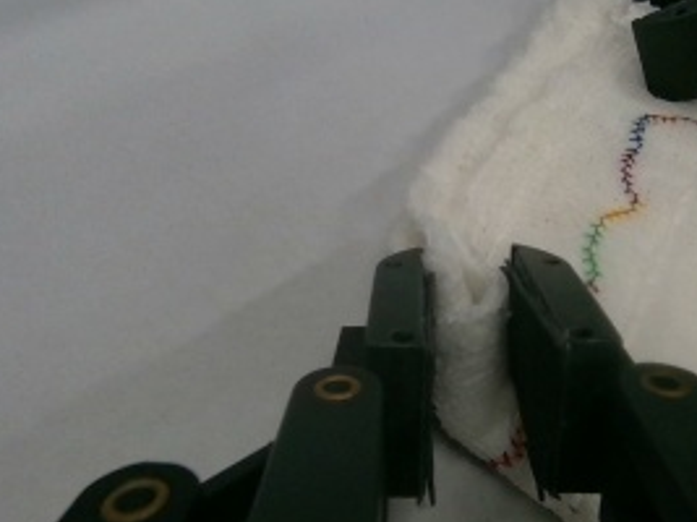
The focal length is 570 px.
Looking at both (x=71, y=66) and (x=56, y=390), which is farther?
(x=71, y=66)

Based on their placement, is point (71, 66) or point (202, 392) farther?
point (71, 66)

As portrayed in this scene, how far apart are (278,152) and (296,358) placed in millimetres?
48

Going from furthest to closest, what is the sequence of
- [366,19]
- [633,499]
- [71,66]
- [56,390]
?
1. [366,19]
2. [71,66]
3. [56,390]
4. [633,499]

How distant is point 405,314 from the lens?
0.250 feet

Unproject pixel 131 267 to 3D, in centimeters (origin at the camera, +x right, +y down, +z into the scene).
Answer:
(-4.1, 0.1, 11.2)

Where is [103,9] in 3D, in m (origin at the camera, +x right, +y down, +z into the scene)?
(-0.058, -0.060, 0.142)

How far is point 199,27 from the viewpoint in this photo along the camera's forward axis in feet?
0.474

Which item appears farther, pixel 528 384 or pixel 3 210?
pixel 3 210

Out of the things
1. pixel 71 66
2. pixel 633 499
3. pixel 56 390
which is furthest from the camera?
pixel 71 66

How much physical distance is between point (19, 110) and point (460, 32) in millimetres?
110

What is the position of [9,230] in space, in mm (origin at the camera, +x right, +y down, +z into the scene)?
(-63, -6, 113)

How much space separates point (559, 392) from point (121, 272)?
82mm

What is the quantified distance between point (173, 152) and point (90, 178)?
0.017 m

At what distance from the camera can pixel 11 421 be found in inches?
3.81

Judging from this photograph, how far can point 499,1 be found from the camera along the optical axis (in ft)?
0.552

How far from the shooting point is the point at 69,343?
0.104 meters

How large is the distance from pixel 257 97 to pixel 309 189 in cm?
2.8

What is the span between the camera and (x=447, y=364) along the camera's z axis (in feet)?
0.286

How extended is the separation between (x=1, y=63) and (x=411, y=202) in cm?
9.4

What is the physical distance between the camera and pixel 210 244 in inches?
4.59

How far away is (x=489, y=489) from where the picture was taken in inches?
3.81

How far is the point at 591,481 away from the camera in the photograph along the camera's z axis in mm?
68
